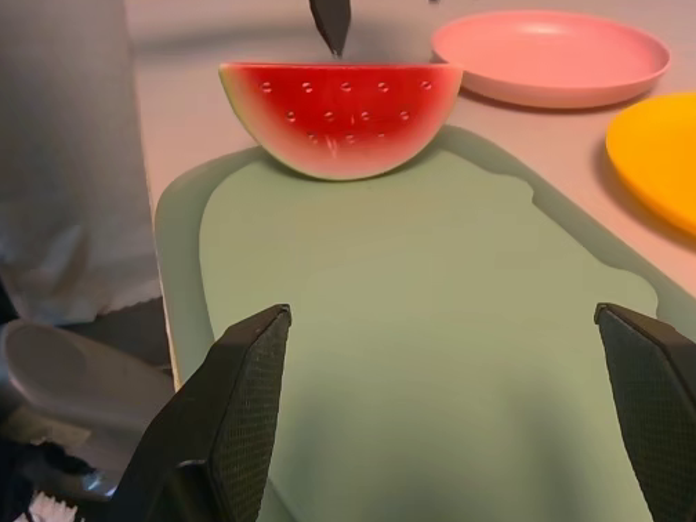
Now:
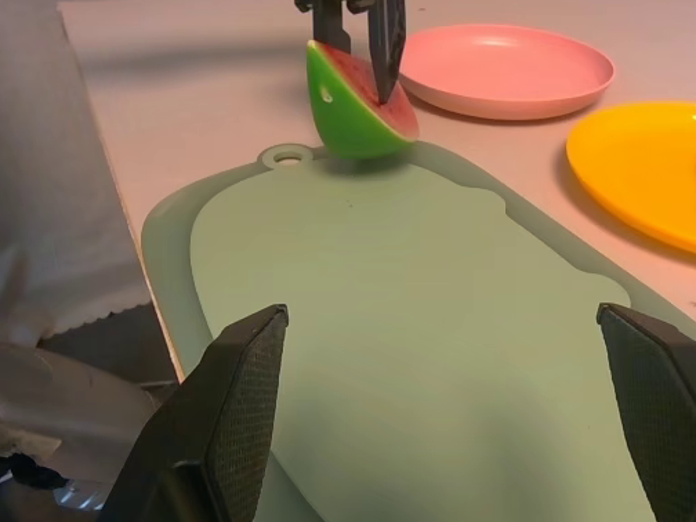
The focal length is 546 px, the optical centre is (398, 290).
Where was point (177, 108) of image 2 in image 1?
[216, 90]
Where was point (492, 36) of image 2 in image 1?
[542, 23]
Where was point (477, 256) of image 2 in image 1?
[497, 246]
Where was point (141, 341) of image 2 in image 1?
hidden
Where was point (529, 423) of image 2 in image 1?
[531, 425]
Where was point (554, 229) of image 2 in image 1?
[584, 223]
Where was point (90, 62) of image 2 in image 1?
[141, 46]
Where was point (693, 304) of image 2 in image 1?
out of view
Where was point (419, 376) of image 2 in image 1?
[419, 367]
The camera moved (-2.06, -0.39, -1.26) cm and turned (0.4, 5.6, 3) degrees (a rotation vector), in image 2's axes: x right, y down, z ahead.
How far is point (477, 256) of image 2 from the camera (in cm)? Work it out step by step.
Same point in image 1: (497, 246)
Lens distortion: small
Without the rotation = (497, 246) rotated by (-0.4, -5.6, -3) degrees = (440, 247)
Parallax in x = 440 - 477 = -37 px
Pixels from centre = 440 - 398 = 42 px
Depth = (focal length · move right - pixels from centre · move ahead) / parallax = (546 · (-2.06) - 42 · (-1.26)) / (-37) = (-1124.76 - (-52.92)) / (-37) = -1071.84 / (-37) = 29.0 cm
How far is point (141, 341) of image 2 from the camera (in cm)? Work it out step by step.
Same point in image 1: hidden, so can't triangulate
Depth by eye ≈ 136.2 cm
